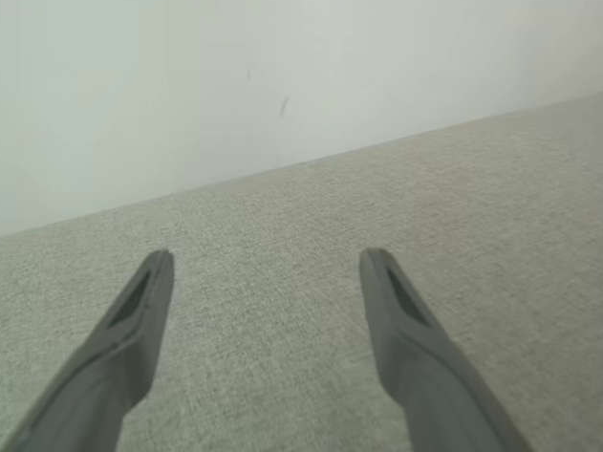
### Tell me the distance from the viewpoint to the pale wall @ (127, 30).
About 386 mm

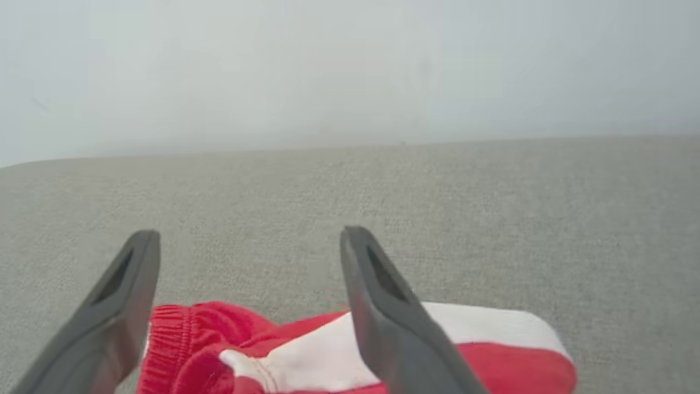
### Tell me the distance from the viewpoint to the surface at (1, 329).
About 262 mm

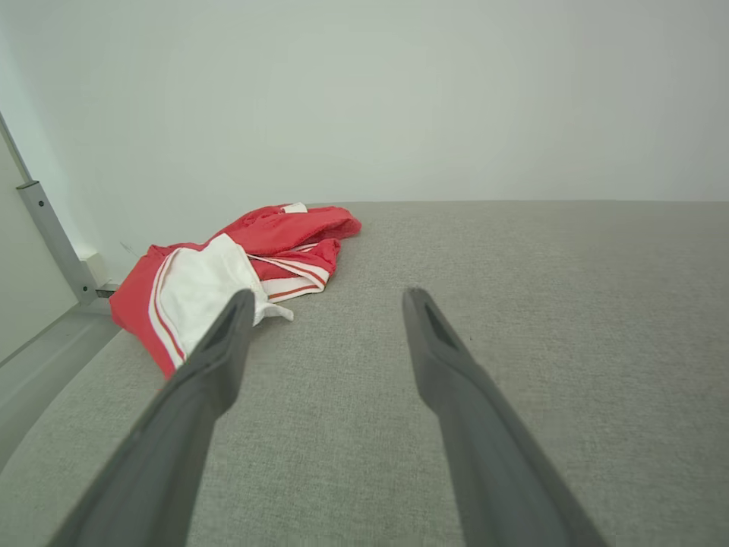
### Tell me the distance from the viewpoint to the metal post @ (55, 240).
About 749 mm

